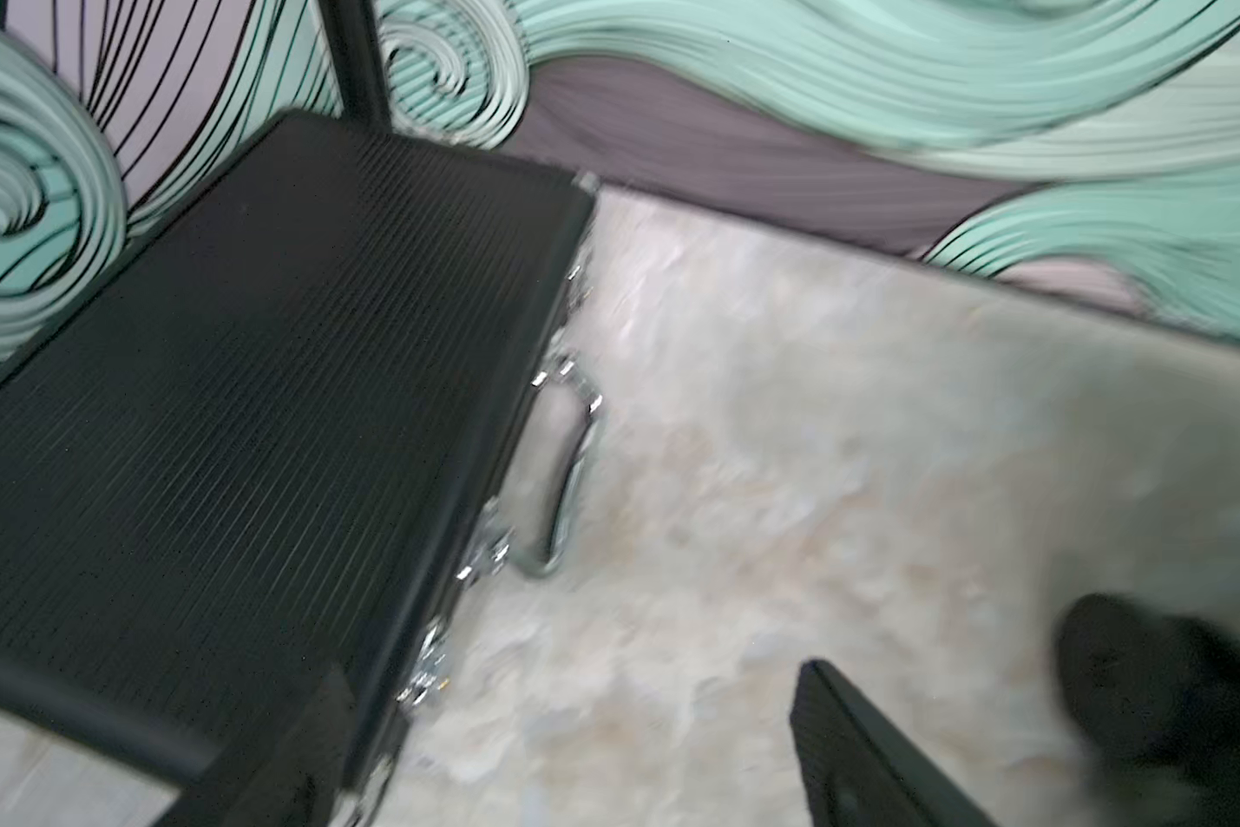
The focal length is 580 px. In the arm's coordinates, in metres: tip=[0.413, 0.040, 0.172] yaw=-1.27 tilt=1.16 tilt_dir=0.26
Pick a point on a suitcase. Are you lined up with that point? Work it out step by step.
Suitcase: at (193, 524)
Where the gripper would land if lowered straight down: (535, 772)
Error right in the image ≈ -0.123 m
Error up in the image ≈ 0.060 m
Image right, in the arm's axes = (cos(yaw), sin(yaw)) = (cos(-1.27), sin(-1.27)) = (0.296, -0.955)
Image up, in the arm's axes = (-sin(yaw), cos(yaw)) = (0.955, 0.296)
Move = error right × image right + error up × image up = -0.123 × (0.296, -0.955) + 0.060 × (0.955, 0.296) = (0.021, 0.135) m
Target = tip + move = (0.413, 0.040) + (0.021, 0.135) = (0.434, 0.175) m
Length of the move = √(0.021² + 0.135²) = 0.137 m
Lined up (within 0.02 m)? 0.137 ≥ 0.02, so no
